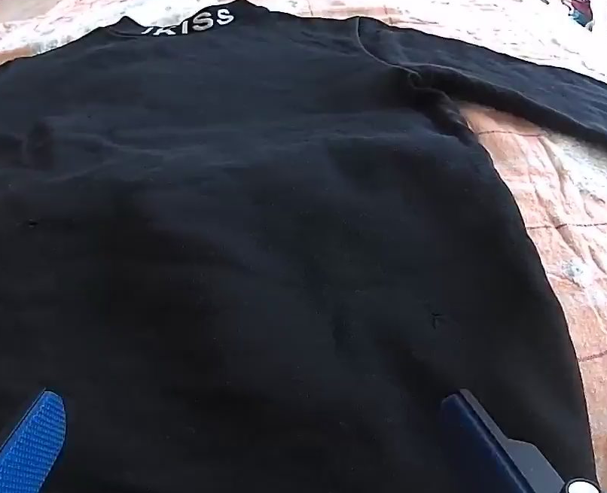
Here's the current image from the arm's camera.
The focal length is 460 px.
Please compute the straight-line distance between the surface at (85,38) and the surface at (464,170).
15.8 inches
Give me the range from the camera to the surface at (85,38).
16.2 inches
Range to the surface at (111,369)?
6.4 inches
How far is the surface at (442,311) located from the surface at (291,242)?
2.8 inches
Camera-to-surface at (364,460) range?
5.7 inches
